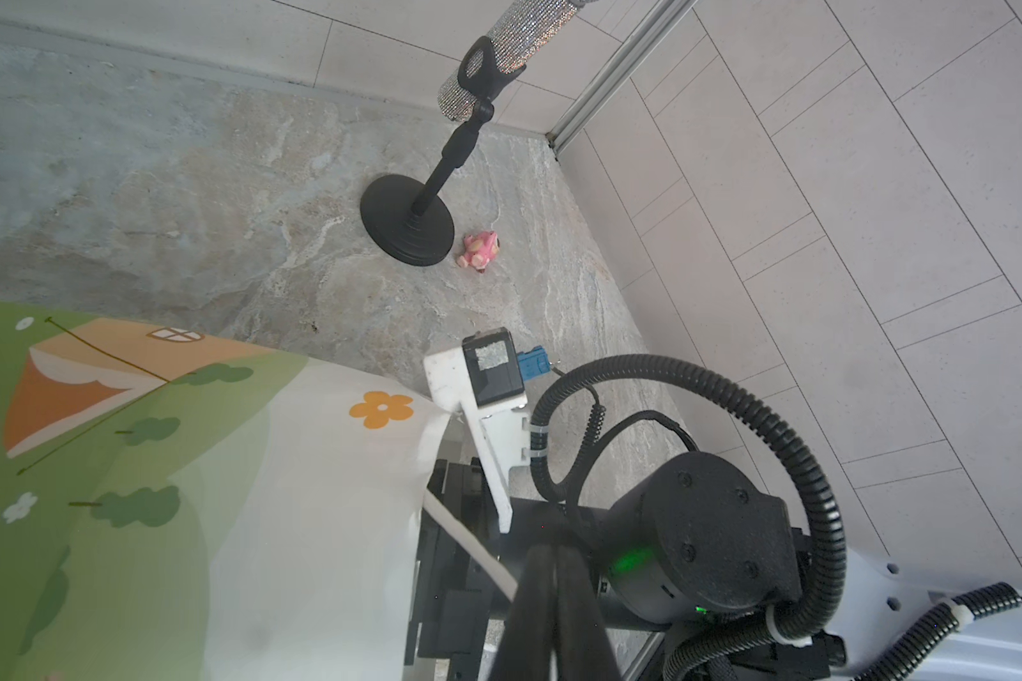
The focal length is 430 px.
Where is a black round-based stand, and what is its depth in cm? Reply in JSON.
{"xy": [407, 219], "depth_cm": 50.4}
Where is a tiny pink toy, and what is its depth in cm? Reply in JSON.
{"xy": [480, 243], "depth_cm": 54.9}
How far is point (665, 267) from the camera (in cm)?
78.4
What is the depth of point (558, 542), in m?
0.223
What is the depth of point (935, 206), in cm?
53.6
